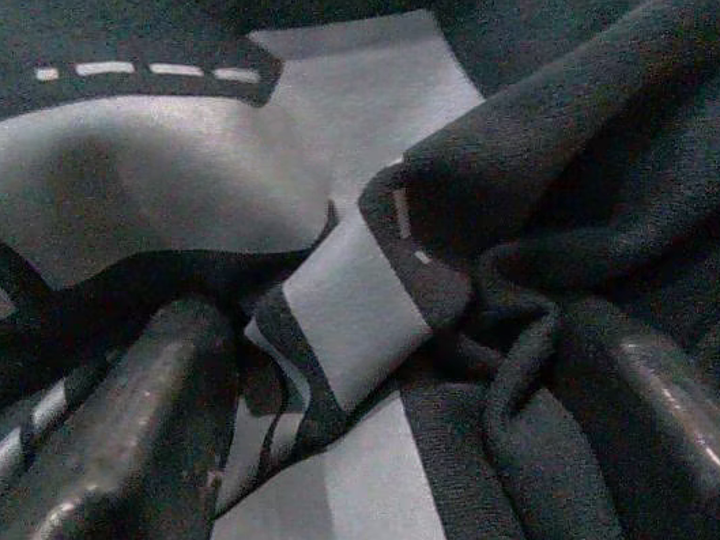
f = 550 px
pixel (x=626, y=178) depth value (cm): 9.0
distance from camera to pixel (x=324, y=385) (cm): 8.7
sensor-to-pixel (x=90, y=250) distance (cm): 8.7
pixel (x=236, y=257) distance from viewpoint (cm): 9.0
